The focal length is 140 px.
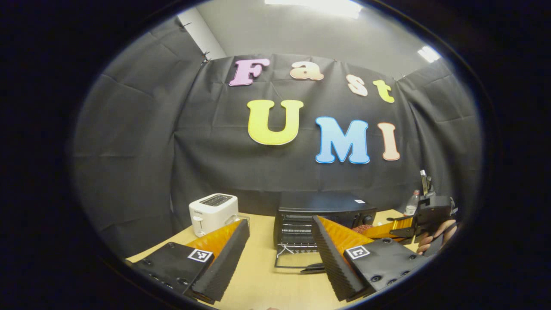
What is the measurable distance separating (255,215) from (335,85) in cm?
124.3

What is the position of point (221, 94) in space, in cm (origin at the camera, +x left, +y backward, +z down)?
(42.6, -91.2, -56.0)

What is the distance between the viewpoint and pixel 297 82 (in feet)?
3.024

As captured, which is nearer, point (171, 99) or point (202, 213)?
point (202, 213)

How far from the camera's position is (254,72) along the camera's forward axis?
38.05 inches

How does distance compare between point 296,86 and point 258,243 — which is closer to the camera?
point 258,243

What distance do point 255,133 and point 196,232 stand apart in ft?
2.301

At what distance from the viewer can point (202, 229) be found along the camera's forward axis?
399 millimetres

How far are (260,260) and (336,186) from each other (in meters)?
0.654

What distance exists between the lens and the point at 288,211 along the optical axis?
417mm

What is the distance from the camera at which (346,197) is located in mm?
552

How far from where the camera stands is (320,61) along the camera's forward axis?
0.976 m

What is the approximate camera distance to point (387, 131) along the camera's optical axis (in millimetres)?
824

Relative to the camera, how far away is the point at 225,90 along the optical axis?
918 millimetres

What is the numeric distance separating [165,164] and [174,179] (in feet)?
0.497

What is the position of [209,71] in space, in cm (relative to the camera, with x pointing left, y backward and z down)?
(64.0, -96.4, -95.3)

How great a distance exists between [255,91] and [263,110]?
8.68 inches

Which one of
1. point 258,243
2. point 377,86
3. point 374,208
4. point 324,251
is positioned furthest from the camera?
point 377,86

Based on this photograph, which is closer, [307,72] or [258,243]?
[258,243]

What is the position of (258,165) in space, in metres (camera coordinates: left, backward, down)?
(0.106, -0.827, 0.049)

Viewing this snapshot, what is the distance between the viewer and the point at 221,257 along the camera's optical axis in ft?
0.214

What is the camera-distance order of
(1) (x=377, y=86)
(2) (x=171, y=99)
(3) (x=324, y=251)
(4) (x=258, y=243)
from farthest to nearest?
1. (1) (x=377, y=86)
2. (2) (x=171, y=99)
3. (4) (x=258, y=243)
4. (3) (x=324, y=251)

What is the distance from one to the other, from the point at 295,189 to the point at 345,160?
1.285 ft
